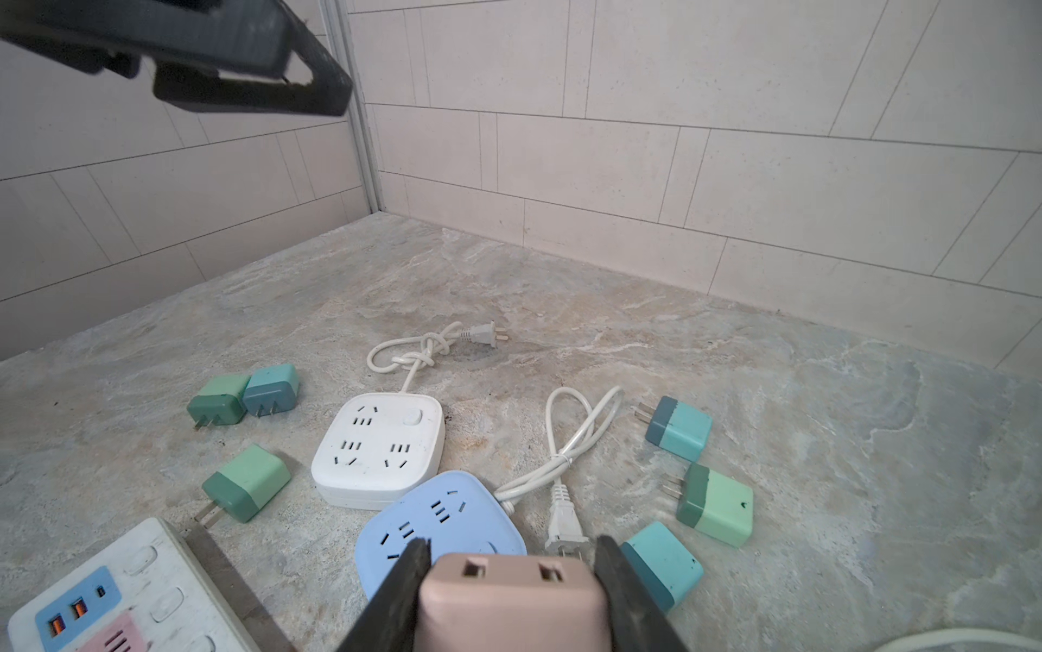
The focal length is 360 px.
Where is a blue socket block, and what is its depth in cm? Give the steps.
Location: (273, 388)
Edges: (265, 367), (275, 411)
Size in pixels = sqrt((275 - 265)^2 + (411 - 367)^2) = 45 px
True size ≈ 4.8 cm
Distance from the camera = focal length * true size / size in pixels = 360 * 4.8 / 45 = 38.4 cm
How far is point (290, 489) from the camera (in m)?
0.31
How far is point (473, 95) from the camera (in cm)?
62.9
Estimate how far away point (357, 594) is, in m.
0.25
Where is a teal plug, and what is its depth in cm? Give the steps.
Location: (678, 426)
Edges: (636, 408), (706, 441)
Size in pixels = sqrt((706 - 636)^2 + (441 - 408)^2) = 77 px
True size ≈ 7.0 cm
Distance from the camera = focal length * true size / size in pixels = 360 * 7.0 / 77 = 32.7 cm
